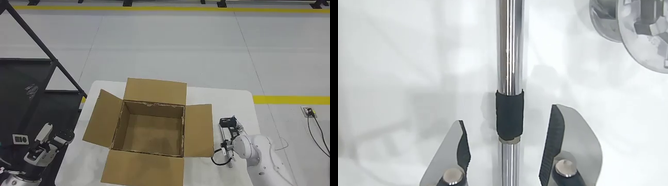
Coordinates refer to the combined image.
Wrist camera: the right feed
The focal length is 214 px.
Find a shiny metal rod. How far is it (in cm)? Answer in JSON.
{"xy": [513, 13], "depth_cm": 11.3}
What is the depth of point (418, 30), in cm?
12.9
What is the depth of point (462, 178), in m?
0.085
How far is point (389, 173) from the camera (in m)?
0.178
